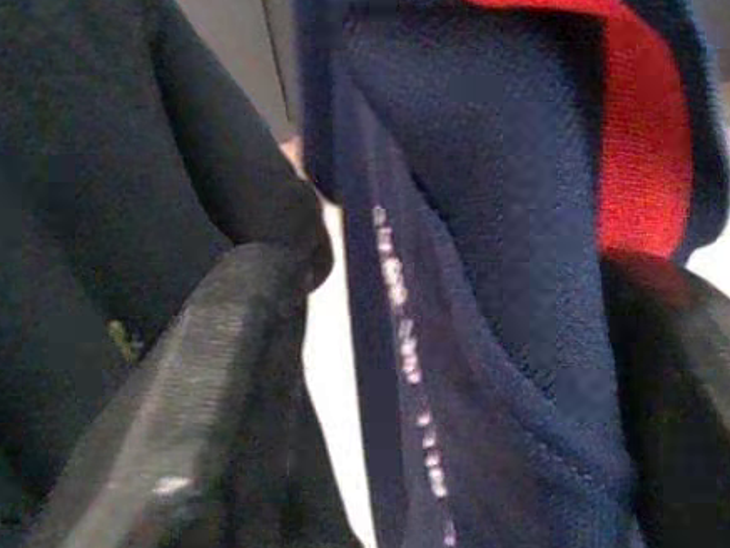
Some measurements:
the surface at (298, 345) z-depth - 8.8cm.
the navy cloth seen at (496, 338) distance from lens - 7.4cm.
the surface at (515, 408) camera distance - 7.2cm.
the surface at (590, 214) distance from viewpoint - 7.3cm.
the surface at (473, 52) camera depth - 6.9cm.
est. distance the surface at (515, 408) to the navy cloth seen at (496, 338) - 0.8cm.
